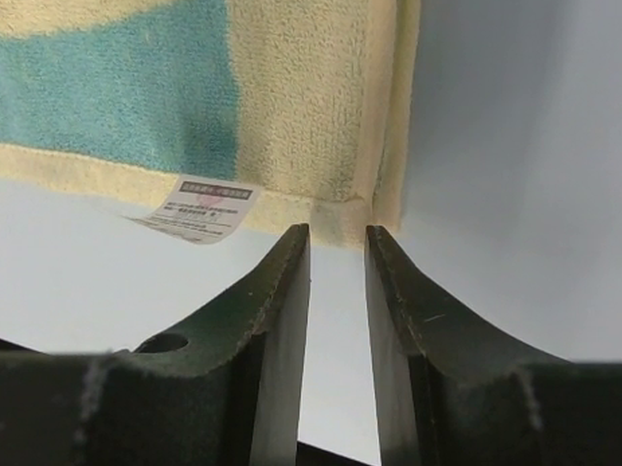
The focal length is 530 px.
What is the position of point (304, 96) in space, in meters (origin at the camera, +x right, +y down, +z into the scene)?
(-0.002, -0.039, 0.147)

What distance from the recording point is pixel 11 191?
0.236m

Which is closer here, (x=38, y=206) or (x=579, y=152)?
(x=579, y=152)

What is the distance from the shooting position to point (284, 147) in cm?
15.5

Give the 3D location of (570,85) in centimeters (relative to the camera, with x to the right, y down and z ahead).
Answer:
(6.6, -3.8, 13.0)

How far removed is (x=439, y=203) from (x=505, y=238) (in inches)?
0.89

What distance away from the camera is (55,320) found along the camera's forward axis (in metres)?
0.269

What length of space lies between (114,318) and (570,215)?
0.652ft

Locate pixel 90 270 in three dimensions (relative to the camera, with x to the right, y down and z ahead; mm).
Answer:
(-98, 16, 240)

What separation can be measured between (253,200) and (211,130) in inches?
0.96

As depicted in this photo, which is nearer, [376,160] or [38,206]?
[376,160]

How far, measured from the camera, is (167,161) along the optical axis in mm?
171

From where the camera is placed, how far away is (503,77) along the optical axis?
13.5 cm

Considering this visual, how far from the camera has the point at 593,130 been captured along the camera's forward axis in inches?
5.24

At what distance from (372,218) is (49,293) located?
181mm

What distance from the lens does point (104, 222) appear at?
0.221 metres

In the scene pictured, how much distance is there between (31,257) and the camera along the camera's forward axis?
0.255 metres

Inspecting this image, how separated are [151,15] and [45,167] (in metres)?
0.074

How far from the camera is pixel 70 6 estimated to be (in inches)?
6.21

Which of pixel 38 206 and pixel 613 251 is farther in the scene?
pixel 38 206

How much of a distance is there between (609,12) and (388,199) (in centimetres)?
7.3
